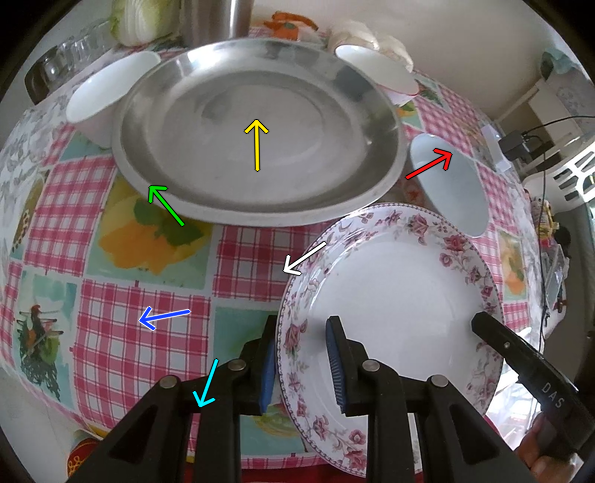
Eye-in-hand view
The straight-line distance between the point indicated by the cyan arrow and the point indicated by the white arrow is 11.9 cm.
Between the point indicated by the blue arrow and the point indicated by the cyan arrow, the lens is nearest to the point indicated by the cyan arrow.
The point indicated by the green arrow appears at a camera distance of 9.5 cm.
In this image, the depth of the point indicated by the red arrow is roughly 19.1 cm.
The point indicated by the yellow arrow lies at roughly 16.0 cm from the camera.
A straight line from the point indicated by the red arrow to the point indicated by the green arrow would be 27.0 cm long.
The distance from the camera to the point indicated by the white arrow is 17.0 cm.
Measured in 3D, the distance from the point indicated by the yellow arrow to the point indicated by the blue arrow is 18.0 cm.
